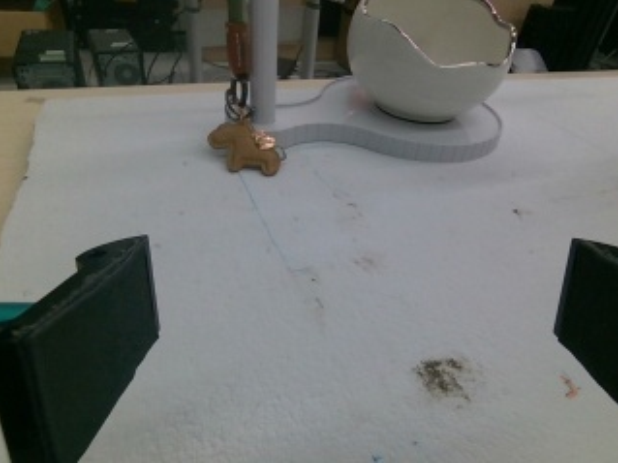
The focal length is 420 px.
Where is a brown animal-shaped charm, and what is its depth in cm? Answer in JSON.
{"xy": [252, 148], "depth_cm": 29.9}
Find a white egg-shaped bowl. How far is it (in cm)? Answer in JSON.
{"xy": [400, 35], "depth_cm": 30.4}
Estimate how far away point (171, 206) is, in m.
0.254
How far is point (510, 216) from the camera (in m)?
0.282
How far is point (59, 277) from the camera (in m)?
0.201
